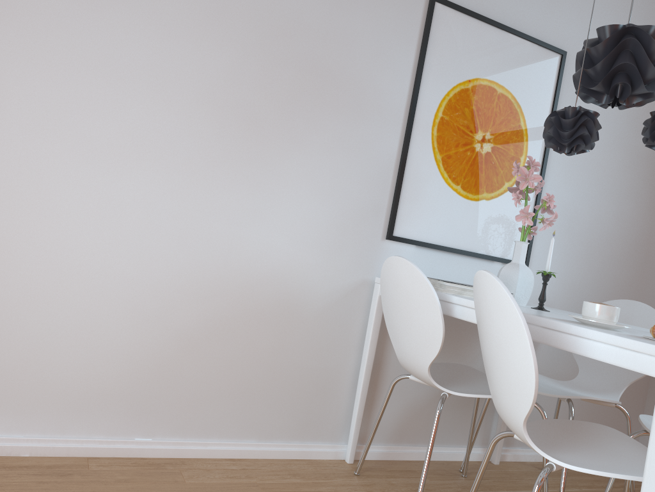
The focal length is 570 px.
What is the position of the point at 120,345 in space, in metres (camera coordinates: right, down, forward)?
(-0.66, 0.37, 1.98)

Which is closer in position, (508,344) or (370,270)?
(508,344)

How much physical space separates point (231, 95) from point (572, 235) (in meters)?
1.84

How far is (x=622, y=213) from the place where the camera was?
2971mm

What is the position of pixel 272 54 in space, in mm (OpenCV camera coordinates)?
(-142, -697, 2139)

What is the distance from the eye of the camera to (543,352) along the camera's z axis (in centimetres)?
281

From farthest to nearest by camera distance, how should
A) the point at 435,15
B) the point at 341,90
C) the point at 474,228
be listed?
the point at 474,228 > the point at 435,15 > the point at 341,90

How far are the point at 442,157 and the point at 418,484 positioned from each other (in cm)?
135

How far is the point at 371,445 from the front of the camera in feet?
7.95

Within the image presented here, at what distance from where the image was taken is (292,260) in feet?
7.30

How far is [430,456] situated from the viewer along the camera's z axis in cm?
185

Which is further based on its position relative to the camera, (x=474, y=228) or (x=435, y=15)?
(x=474, y=228)

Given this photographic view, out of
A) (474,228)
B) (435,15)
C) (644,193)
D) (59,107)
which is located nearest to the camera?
(59,107)

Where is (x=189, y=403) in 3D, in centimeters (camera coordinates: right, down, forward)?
(-45, 61, 210)

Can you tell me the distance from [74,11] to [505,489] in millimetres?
2436

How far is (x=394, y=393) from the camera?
2.46 m

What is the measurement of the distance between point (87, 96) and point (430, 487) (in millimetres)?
1923

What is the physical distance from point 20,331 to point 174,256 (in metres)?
0.55

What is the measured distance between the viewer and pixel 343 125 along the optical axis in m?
2.28

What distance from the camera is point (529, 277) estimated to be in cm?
214

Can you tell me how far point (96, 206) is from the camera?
6.30 feet

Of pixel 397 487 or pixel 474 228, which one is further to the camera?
pixel 474 228

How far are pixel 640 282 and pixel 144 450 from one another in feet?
8.68
